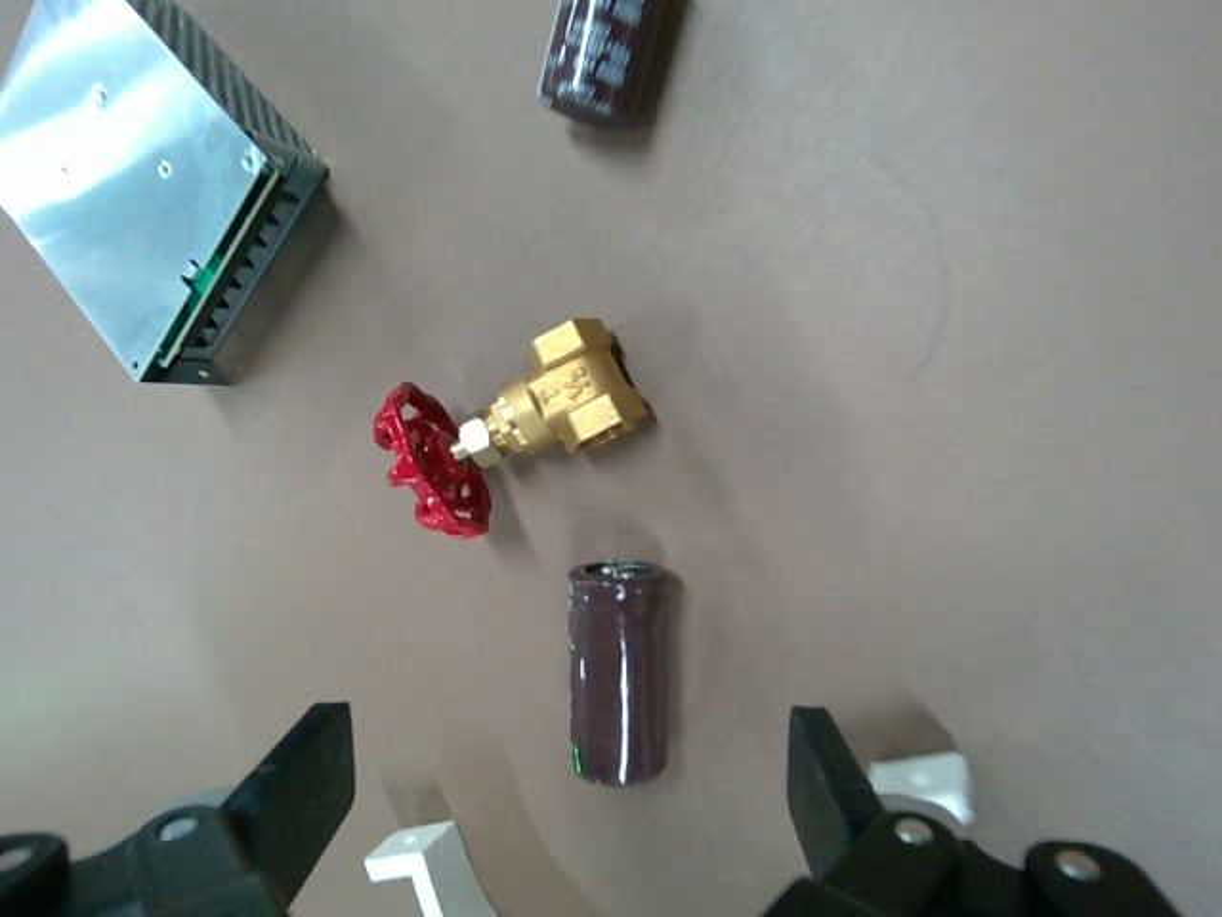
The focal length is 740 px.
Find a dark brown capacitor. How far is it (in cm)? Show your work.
Pixel: (619, 675)
Edge pixels: (569, 674), (669, 674)
Apparent span = 669 - 569 = 100 px
Physical span ≈ 3.0 cm
Distance = focal length × physical span / apparent span = 740 × 3.0 / 100 = 22.2 cm
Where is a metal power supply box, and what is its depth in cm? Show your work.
Pixel: (153, 193)
Edge pixels: (48, 266), (248, 83)
Apparent span = √((248 - 48)² + (266 - 83)²) = 271 px
Physical span ≈ 10.1 cm
Distance = focal length × physical span / apparent span = 740 × 10.1 / 271 = 27.6 cm
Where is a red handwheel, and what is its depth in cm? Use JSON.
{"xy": [449, 499], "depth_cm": 21.9}
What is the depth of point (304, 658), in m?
0.293
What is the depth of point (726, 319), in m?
0.219
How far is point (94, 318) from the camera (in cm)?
26.8
